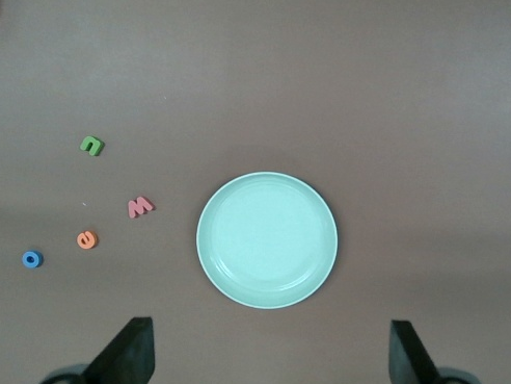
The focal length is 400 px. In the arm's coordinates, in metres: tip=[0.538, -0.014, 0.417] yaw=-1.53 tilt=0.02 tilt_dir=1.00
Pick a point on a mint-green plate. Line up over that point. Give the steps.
Mint-green plate: pixel (268, 240)
Spot straight below the gripper: (294, 194)
Error right in the image ~ -0.040 m
Error up in the image ~ -0.069 m
Image right, in the arm's axes = (cos(yaw), sin(yaw)) = (cos(-1.53), sin(-1.53)) = (0.041, -0.999)
Image up, in the arm's axes = (-sin(yaw), cos(yaw)) = (0.999, 0.041)
Move = error right * image right + error up * image up = -0.040 * (0.041, -0.999) + (-0.069) * (0.999, 0.041) = (-0.071, 0.037) m
New position = tip + move = (0.538, -0.014) + (-0.071, 0.037) = (0.467, 0.023) m
Length of the move = sqrt((-0.071)**2 + 0.037**2) = 0.080 m
Lined up before the move (within 0.02 m)? 0.080 >= 0.02, so no
